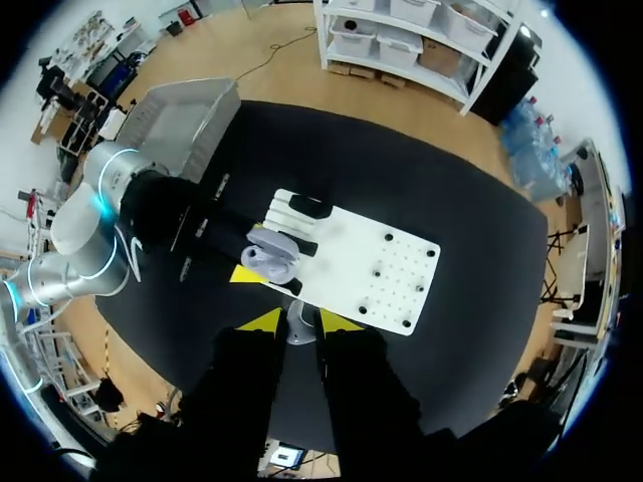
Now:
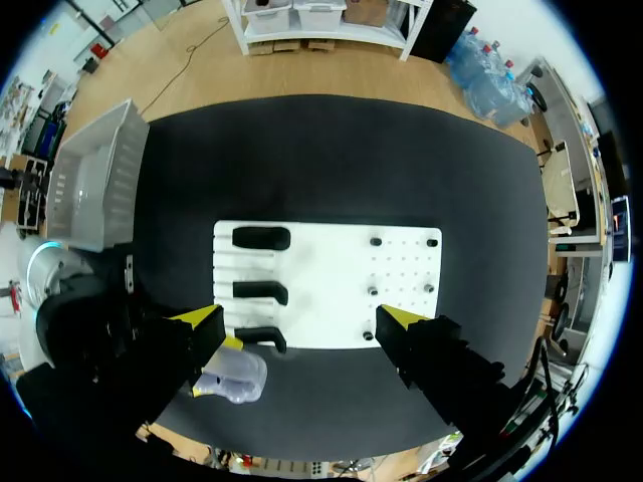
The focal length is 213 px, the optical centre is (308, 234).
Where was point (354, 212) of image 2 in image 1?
[379, 213]
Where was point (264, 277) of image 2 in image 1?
[301, 237]
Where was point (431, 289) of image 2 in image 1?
[421, 290]
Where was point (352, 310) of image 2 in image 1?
[357, 283]
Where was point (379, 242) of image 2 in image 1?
[390, 238]
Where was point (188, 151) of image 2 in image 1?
[270, 133]
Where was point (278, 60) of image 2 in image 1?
[351, 83]
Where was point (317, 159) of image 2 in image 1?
[364, 169]
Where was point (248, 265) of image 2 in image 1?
[292, 226]
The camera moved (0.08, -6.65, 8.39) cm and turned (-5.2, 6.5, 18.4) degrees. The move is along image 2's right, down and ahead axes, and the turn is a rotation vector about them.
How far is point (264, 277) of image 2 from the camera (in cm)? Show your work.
In image 1: (301, 237)
Lens distortion: small
Corrected for the turn = (301, 237) rotated by (5.2, -6.5, -18.4) degrees = (275, 224)
Disparity in y = 224 - 277 = -53 px
Pixels from centre = 224 - 234 = -10 px
Depth = (focal length · move down - pixels from centre · move ahead) / disparity = (213 · (-6.65) - (-10) · 8.39) / (-53) = (-1416.45 - (-83.9)) / (-53) = -1332.55 / (-53) = 25.1 cm
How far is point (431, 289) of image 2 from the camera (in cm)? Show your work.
In image 1: (421, 290)
Lens distortion: too large to triangulate
Depth by eye ≈ 23.6 cm
